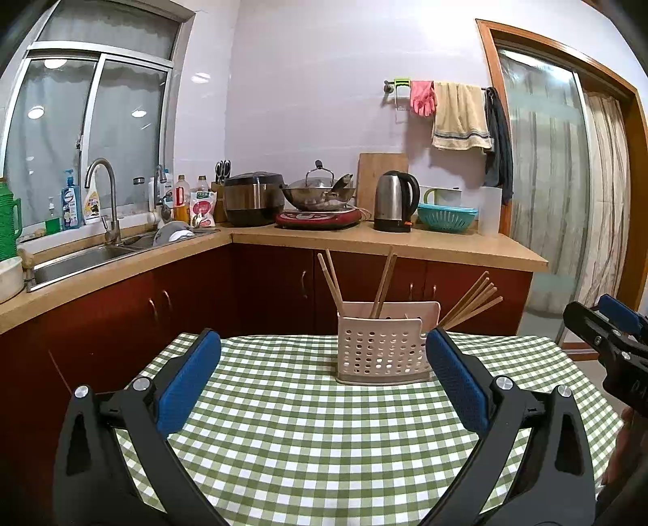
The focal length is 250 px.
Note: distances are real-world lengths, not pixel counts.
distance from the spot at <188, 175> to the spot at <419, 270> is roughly 136.1 cm
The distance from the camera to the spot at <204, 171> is 139.9 cm.
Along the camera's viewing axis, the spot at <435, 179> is 112.0 cm out.
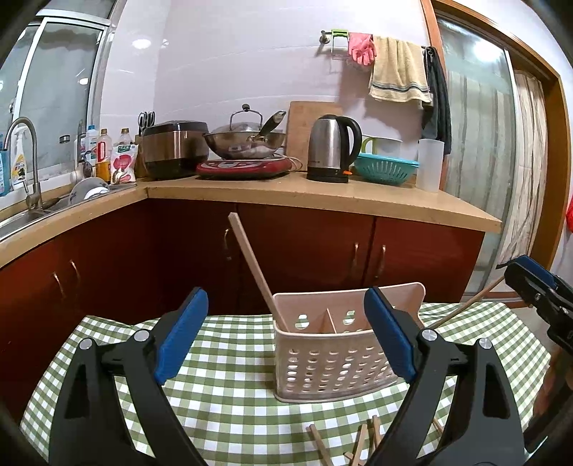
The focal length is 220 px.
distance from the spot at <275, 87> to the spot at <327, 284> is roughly 96.6 cm
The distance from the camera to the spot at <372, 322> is 10.0 cm.
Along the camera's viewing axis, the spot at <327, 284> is 61.1 cm out.
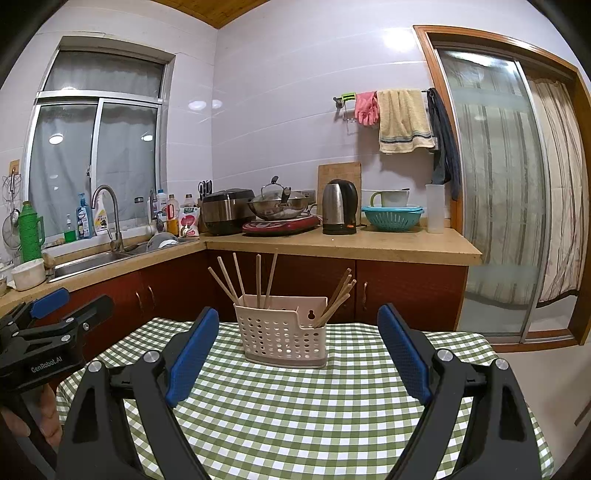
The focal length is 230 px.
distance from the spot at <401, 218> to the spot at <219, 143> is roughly 151.1 cm
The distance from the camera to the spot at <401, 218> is 87.4 cm.
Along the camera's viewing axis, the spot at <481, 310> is 114.4 cm out.
